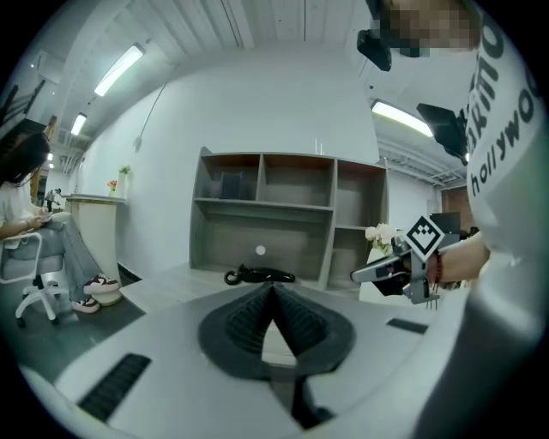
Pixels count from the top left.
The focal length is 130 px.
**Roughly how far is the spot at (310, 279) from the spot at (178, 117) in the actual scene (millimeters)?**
1480 millimeters

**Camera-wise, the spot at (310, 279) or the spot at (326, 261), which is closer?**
the spot at (326, 261)

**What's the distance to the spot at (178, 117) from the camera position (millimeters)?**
745 millimeters

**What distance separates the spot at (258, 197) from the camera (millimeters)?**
505 millimeters

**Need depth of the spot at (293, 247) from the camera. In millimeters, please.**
616 millimeters

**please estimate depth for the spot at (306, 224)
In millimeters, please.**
608 millimeters

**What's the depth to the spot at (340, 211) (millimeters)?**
590 millimeters

